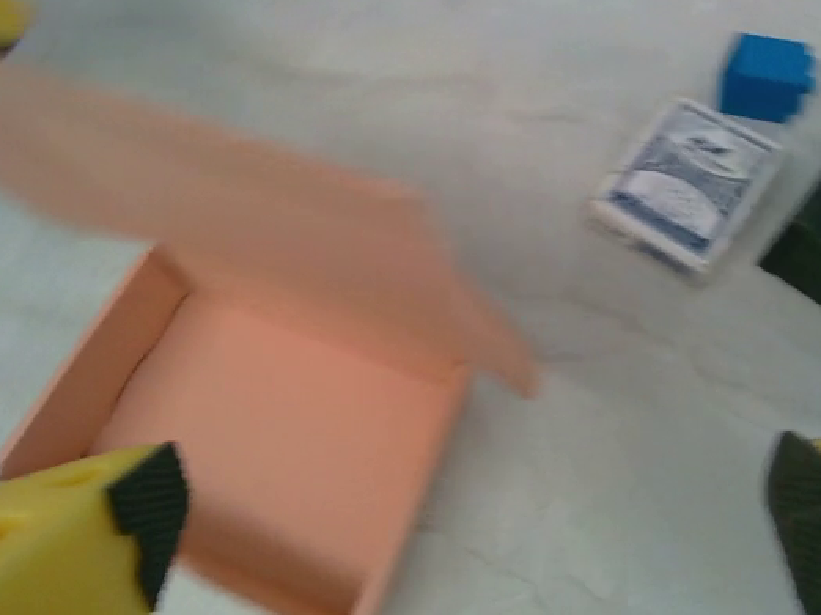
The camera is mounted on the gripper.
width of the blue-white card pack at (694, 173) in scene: 65mm
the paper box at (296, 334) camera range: 291mm
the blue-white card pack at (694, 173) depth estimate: 308mm
